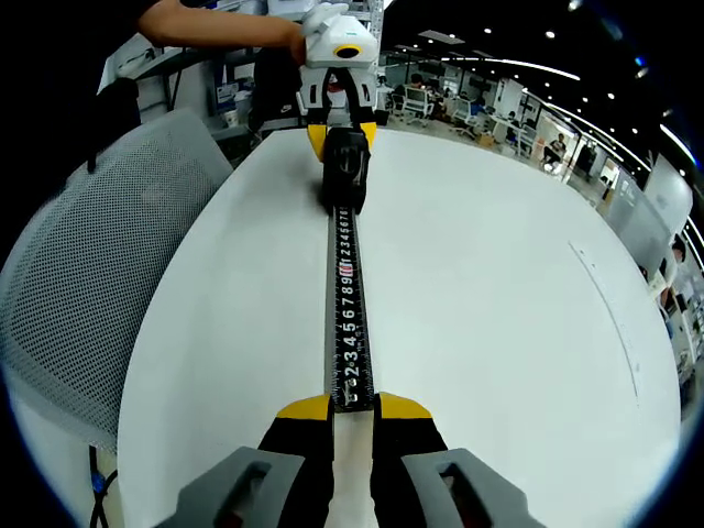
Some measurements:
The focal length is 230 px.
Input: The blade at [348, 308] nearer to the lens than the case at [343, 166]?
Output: Yep.
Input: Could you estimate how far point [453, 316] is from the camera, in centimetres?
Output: 17.2 cm.
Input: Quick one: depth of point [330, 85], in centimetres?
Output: 23.1 cm.
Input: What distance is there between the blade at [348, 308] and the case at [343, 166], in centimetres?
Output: 14.4 cm.
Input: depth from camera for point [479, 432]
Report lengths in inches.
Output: 4.5 in.
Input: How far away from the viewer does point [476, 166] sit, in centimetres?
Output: 41.7 cm.
